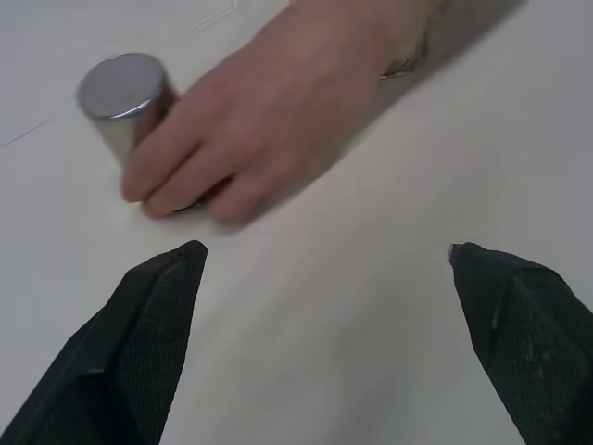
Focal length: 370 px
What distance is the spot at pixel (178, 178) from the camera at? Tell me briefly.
Close to 8.1 inches.
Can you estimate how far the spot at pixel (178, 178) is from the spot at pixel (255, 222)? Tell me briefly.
I get 2.2 inches.
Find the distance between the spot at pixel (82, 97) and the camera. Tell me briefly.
Around 7.9 inches.
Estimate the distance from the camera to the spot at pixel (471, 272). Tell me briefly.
3.5 inches from the camera.
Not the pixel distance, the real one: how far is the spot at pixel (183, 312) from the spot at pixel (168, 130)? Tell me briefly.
Straight line: 5.5 inches.
